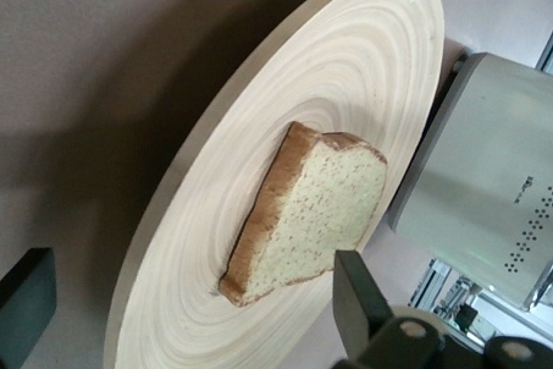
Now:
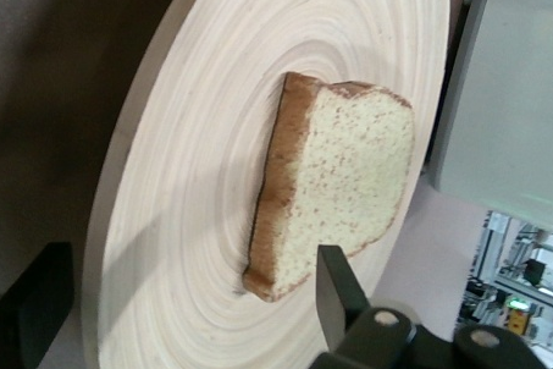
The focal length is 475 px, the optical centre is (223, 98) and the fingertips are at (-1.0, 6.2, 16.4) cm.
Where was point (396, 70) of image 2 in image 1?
[380, 127]
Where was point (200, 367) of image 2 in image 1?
[174, 350]
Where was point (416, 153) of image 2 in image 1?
[383, 201]
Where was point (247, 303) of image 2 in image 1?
[218, 303]
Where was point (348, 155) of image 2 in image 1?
[326, 196]
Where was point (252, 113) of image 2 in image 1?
[258, 151]
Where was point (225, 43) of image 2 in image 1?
[254, 100]
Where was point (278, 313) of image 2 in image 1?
[240, 316]
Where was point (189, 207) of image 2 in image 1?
[196, 220]
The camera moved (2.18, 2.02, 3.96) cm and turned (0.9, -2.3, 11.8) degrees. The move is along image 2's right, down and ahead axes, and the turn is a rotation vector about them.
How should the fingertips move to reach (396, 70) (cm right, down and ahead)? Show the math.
Same point in image 1: (380, 127)
Lens distortion: small
Corrected for the turn = (380, 127) rotated by (-0.9, 2.3, -11.8) degrees = (405, 100)
Shift in y = 100 − 70 = 30 px
Pixels from centre = 100 − 98 = 2 px
Depth = (focal length × move down − pixels from centre × move ahead) / shift = (475 × 2.02 − 2 × 3.96) / 30 = (959.5 − 7.92) / 30 = 951.58 / 30 = 31.7 cm
Right of the camera = (x − centre x) × depth / focal length = (396 − 223) × 31.7 / 475 = 11.5 cm
Down from the camera = (y − centre y) × depth / focal length = (70 − 98) × 31.7 / 475 = -1.9 cm
Offset = (right, down, depth) − fingertips = (11.5, -1.9, 31.7) − (-1.0, 6.2, 16.4) = (12.5, -8.1, 15.3) cm
Between the fingers? no
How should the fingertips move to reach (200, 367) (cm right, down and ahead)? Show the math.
Same point in image 1: (174, 350)
Lens distortion: small
Corrected for the turn = (174, 350) rotated by (-0.9, 2.3, -11.8) degrees = (246, 362)
Shift in x = 246 − 200 = 46 px
Pixels from centre = 246 − 223 = 23 px
Depth = (focal length × move right − pixels from centre × move ahead) / shift = (475 × 2.18 − 23 × 3.96) / 46 = (1035.5 − 91.08) / 46 = 944.42 / 46 = 20.5 cm
Right of the camera = (x − centre x) × depth / focal length = (200 − 223) × 20.5 / 475 = -1.0 cm
Down from the camera = (y − centre y) × depth / focal length = (367 − 98) × 20.5 / 475 = 11.6 cm
Offset = (right, down, depth) − fingertips = (-1.0, 11.6, 20.5) − (-1.0, 6.2, 16.4) = (0.0, 5.4, 4.1) cm
Between the fingers? no
